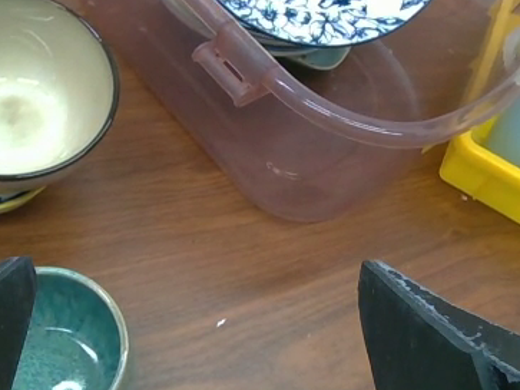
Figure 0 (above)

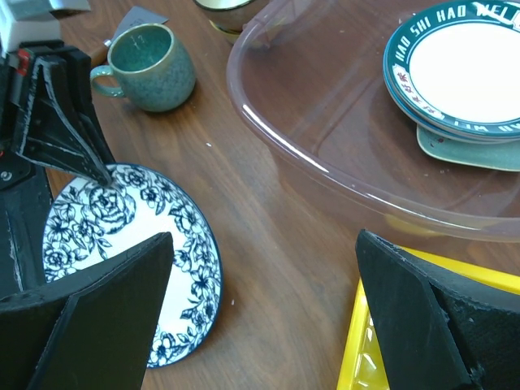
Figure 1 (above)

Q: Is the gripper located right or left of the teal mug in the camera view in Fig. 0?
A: Right.
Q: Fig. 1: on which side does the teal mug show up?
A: Left.
